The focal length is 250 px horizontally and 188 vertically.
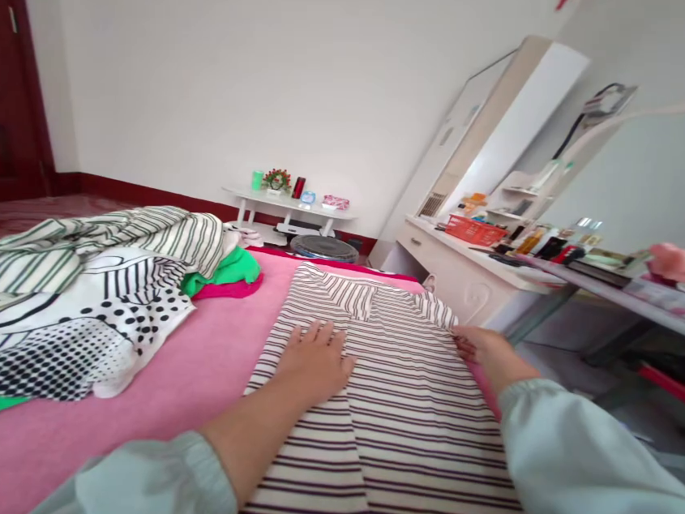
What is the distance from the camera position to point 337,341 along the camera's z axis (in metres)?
0.370

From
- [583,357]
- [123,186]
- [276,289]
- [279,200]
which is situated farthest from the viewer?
[123,186]

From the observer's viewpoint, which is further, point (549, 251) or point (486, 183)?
point (486, 183)

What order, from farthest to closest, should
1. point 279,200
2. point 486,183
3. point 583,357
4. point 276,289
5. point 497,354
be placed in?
point 279,200 > point 486,183 > point 583,357 > point 276,289 > point 497,354

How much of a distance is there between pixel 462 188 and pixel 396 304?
123.6cm

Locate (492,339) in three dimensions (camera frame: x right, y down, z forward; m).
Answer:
(0.211, 0.155, 0.366)

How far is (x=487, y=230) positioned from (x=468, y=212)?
476mm

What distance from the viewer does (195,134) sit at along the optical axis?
1.782 meters

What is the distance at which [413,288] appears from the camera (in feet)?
2.229

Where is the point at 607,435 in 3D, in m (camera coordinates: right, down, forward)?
(0.218, 0.196, 0.220)

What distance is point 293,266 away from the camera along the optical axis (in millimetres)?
613

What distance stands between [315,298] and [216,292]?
18.3cm

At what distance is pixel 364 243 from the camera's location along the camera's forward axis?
2.382m

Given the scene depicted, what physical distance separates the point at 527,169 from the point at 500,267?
103.9cm

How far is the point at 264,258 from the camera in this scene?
0.618 m

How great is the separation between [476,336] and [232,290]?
0.415 m

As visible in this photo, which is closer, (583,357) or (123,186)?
(583,357)

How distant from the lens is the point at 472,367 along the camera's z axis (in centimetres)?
42.5

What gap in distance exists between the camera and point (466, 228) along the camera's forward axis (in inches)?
43.58

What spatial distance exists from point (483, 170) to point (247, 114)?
168.5 centimetres

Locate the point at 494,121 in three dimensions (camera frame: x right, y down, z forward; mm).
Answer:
(770, -919, 1314)

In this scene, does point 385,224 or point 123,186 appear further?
point 123,186

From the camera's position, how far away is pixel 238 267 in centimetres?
48.8
